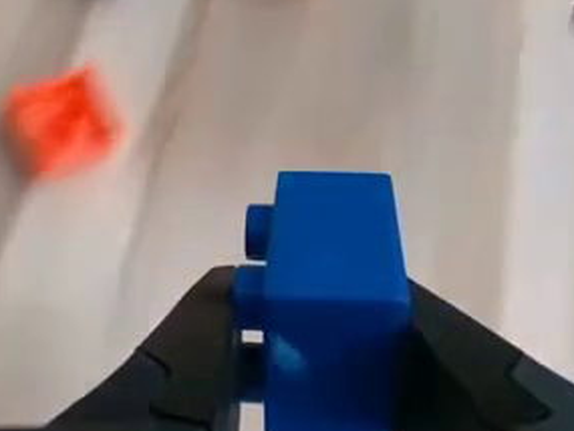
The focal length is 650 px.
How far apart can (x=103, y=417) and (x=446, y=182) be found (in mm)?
299

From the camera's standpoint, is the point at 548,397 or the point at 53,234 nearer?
the point at 548,397

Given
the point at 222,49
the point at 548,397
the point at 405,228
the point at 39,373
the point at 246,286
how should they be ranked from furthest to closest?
1. the point at 405,228
2. the point at 222,49
3. the point at 39,373
4. the point at 246,286
5. the point at 548,397

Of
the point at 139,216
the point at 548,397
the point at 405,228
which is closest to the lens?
the point at 548,397

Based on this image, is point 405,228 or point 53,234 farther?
point 405,228

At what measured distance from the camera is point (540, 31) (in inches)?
15.89

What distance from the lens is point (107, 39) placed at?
266mm

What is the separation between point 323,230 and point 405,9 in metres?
0.28

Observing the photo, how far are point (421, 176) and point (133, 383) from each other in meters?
0.28

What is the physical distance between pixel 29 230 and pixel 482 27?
0.28 metres

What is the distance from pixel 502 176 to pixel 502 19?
0.10 meters

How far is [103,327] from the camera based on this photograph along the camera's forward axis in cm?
24.3

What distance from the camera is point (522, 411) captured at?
0.06m

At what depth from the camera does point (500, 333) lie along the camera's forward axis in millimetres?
336

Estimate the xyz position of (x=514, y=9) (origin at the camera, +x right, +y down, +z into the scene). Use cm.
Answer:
(13.7, -12.5, 39.7)

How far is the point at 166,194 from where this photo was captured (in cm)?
26.6

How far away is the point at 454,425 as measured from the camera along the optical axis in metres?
0.07

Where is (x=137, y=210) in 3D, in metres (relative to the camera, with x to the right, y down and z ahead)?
(-0.060, -0.002, 0.258)

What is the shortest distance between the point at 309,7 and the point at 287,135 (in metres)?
0.07

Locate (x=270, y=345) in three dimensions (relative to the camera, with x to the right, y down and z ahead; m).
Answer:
(-0.002, 0.017, 0.089)

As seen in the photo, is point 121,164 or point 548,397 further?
point 121,164

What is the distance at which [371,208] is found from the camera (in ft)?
0.34

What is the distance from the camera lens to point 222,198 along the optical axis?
0.28 m
